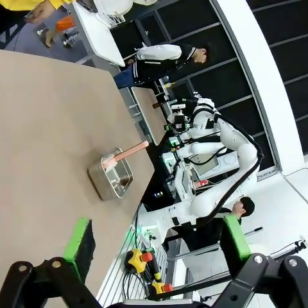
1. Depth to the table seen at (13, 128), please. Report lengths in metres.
0.41
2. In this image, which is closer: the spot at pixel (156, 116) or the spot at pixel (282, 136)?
spot at pixel (156, 116)
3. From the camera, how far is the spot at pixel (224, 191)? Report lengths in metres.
1.03
